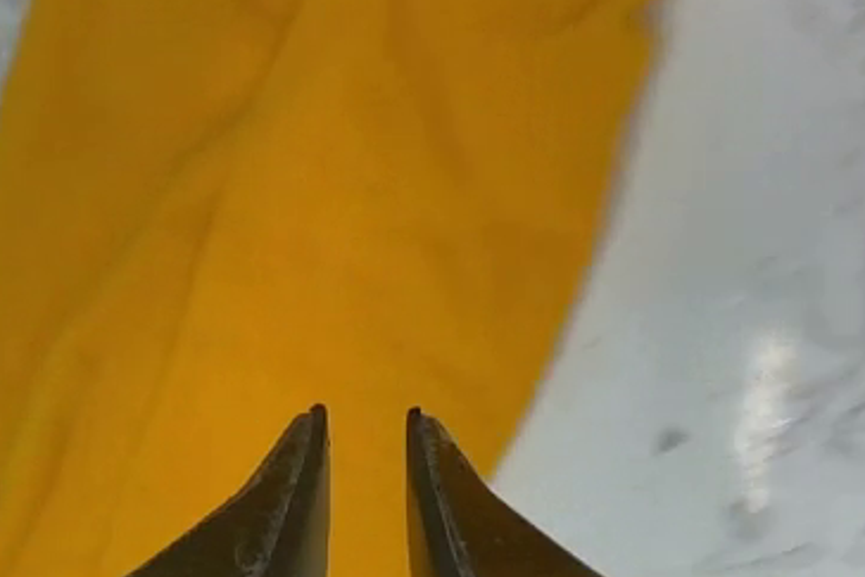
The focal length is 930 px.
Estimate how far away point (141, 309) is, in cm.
29.9
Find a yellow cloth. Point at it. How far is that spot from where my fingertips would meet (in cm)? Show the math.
Where the fingertips would meet: at (365, 436), depth ≈ 14.9 cm
Yellow cloth: at (338, 43), depth ≈ 26.7 cm
Forward = object depth − fingertip depth = 26.7 − 14.9 = 11.8 cm
Right of the fingertips ≈ -0.9 cm
Down from the fingertips ≈ -9.6 cm
Total distance = √(forward² + right² + down²) = √(11.8² + (-0.9)² + (-9.6)²) = 15.2 cm
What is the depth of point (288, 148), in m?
0.277
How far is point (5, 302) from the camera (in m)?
0.315
